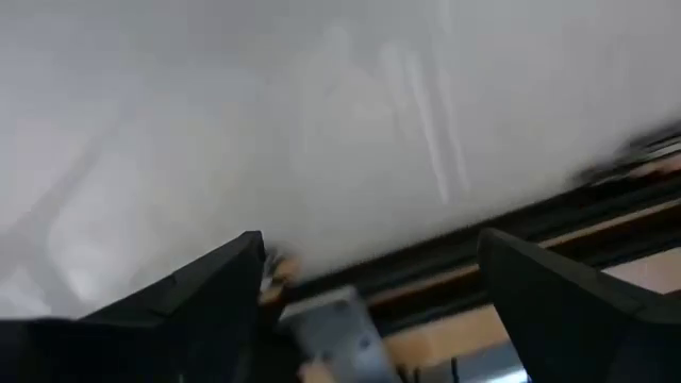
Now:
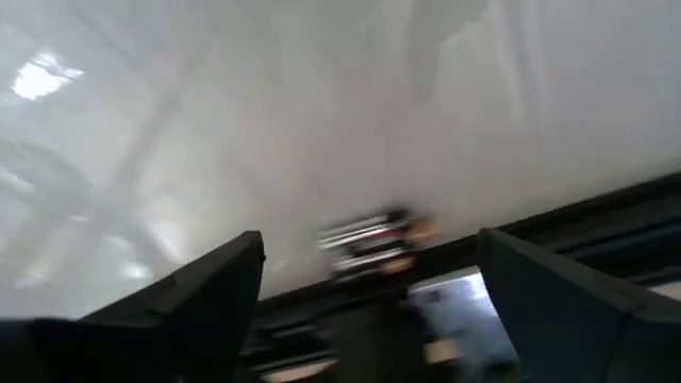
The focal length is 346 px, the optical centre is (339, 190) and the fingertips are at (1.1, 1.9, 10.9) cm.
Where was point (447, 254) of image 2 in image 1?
[321, 283]
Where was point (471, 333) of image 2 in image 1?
[336, 357]
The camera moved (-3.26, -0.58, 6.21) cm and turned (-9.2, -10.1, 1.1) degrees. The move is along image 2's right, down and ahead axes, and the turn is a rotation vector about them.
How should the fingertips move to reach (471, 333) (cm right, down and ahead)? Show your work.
Same point in image 1: (336, 357)
Lens distortion: small
Corrected for the turn = (336, 357) rotated by (9.2, 10.1, -1.1) degrees = (399, 294)
Disparity in x = 399 - 471 = -72 px
Pixels from centre = 399 - 339 = 60 px
Depth = (focal length * move right - pixels from centre * move ahead) / disparity = (346 * (-3.26) - 60 * 6.21) / (-72) = (-1127.96 - 372.6) / (-72) = -1500.56 / (-72) = 20.8 cm
Right of the camera ≈ 8.1 cm
Down from the camera ≈ 8.7 cm
Offset = (right, down, depth) - fingertips = (8.1, 8.7, 20.8) - (1.1, 1.9, 10.9) = (7.0, 6.8, 9.9) cm
Between the fingers? no
